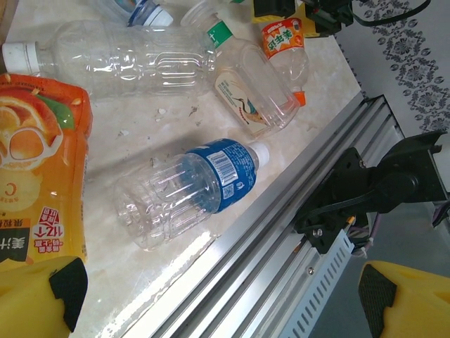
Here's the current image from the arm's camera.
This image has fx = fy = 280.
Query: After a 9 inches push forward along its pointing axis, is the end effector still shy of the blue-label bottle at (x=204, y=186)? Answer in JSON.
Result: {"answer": false}
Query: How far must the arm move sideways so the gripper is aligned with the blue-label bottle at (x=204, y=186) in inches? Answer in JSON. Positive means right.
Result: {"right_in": -0.6}
